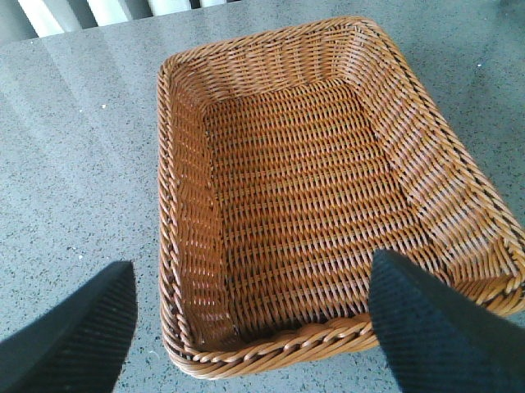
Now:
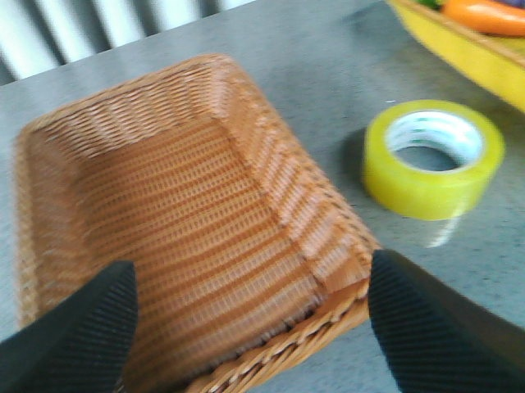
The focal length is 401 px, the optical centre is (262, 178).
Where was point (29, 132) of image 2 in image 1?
[174, 64]
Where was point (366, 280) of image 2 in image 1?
[517, 275]
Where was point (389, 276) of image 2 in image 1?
on the gripper
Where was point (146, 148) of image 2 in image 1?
[273, 101]
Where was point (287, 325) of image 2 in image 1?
hidden
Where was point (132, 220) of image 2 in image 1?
[255, 166]
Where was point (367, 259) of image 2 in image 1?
[520, 255]
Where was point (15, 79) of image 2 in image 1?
[150, 15]
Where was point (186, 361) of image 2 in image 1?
[299, 309]
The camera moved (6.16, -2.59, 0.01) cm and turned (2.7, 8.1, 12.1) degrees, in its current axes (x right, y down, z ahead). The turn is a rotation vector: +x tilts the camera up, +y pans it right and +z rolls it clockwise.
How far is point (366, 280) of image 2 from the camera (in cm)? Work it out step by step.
Same point in image 1: (517, 275)
Lens distortion: small
Without the rotation = (517, 275) rotated by (-2.7, -8.1, -12.1) degrees = (461, 240)
Disparity in x = 461 - 366 = 95 px
Pixels from centre = 461 - 262 = 199 px
Depth = (focal length * move right - pixels from centre * move ahead) / disparity = (401 * 6.16 - 199 * 0.01) / 95 = (2470.16 - 1.99) / 95 = 2468.17 / 95 = 26.0 cm
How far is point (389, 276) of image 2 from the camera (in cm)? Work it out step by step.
Same point in image 1: it moves with the camera, so can't triangulate
Depth by eye: about 9.8 cm
